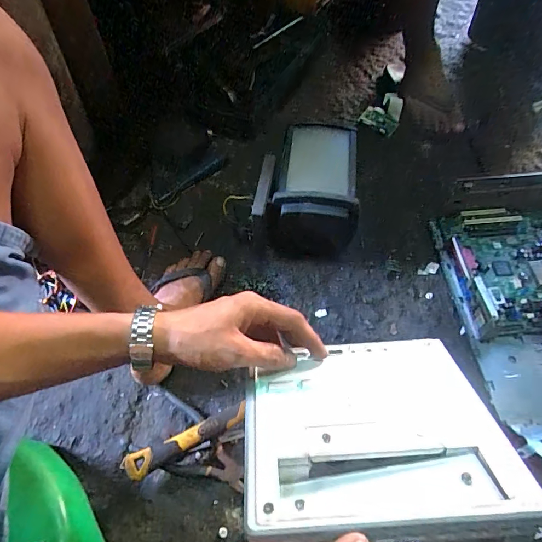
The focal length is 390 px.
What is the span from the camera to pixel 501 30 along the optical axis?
957 millimetres

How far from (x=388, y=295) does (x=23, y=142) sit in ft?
1.91

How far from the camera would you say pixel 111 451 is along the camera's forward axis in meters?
0.58

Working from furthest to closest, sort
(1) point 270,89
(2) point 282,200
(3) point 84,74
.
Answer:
(1) point 270,89, (3) point 84,74, (2) point 282,200

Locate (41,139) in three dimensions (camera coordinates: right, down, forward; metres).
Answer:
(-0.223, -0.128, 0.376)

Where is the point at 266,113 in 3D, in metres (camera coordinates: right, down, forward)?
(-0.010, -0.377, 0.942)

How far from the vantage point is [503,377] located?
617 millimetres

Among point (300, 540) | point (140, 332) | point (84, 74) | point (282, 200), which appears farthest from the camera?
point (84, 74)

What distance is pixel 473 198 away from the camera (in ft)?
2.43

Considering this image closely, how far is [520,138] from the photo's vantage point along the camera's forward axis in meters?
0.88

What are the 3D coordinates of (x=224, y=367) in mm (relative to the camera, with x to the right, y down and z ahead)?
(-40, 81, 333)

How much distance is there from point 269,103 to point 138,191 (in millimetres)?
379

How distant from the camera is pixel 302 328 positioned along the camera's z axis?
366 millimetres

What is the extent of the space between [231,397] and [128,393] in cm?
16.3

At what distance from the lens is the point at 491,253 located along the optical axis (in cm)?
70.7

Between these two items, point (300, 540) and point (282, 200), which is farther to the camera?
point (282, 200)

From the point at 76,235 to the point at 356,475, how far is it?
369 millimetres

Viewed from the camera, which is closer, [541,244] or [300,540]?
[300,540]

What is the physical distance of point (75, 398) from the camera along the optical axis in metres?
0.61

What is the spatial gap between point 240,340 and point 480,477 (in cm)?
19.9

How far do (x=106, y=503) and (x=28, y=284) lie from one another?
0.34 meters

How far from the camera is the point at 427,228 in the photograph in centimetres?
75.9
